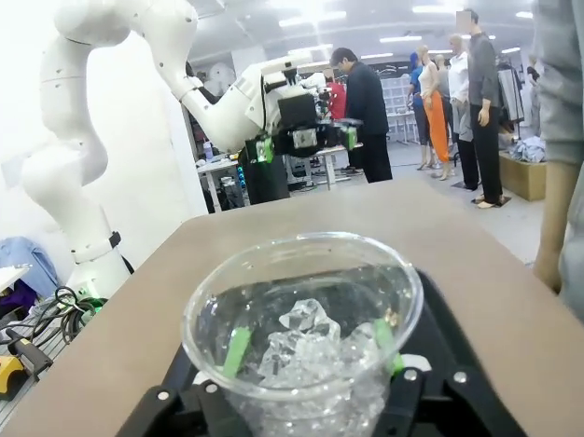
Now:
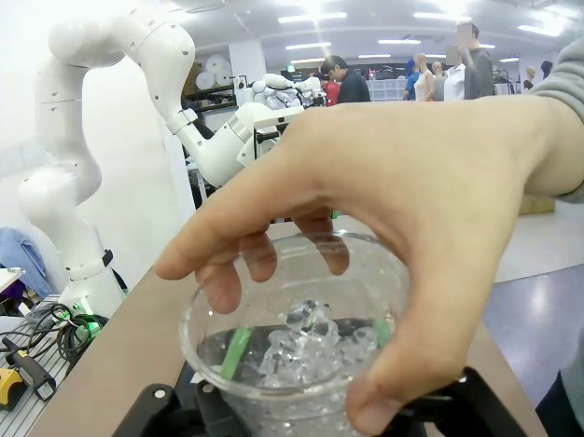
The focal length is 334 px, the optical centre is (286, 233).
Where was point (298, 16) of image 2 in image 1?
[298, 18]
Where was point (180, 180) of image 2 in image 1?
[189, 177]
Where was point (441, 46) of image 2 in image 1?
[442, 40]
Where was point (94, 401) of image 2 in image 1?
[91, 369]
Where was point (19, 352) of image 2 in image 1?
[21, 340]
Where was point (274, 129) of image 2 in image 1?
[282, 78]
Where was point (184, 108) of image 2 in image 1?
[189, 75]
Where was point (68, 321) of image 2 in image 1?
[73, 306]
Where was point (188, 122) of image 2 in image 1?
[194, 87]
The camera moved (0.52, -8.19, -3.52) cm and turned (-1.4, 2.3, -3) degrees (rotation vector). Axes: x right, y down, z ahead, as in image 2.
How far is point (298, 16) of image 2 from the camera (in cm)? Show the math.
Same point in image 1: (298, 18)
Lens distortion: too large to triangulate
Depth by eye ~ 416.6 cm
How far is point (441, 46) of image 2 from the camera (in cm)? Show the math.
Same point in image 1: (442, 40)
Lens distortion: too large to triangulate
Depth by eye ~ 526.5 cm
